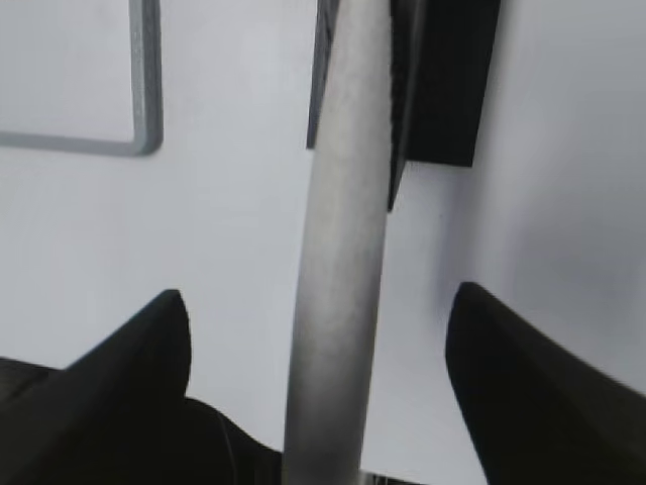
From where the fingers are now, what move reaches the board near (x=449, y=91)? Give all three directions. Say it as you would aloud.
sixty millimetres to the right, thirty-five millimetres up, one hundred twenty-five millimetres forward
Checking: how far is the knife near (x=343, y=202) from my camera right now? Say it as you would aloud.
one hundred one millimetres
Give the lateral move that would center the gripper on the knife near (x=343, y=202). Say it as you would aloud.
five millimetres to the right
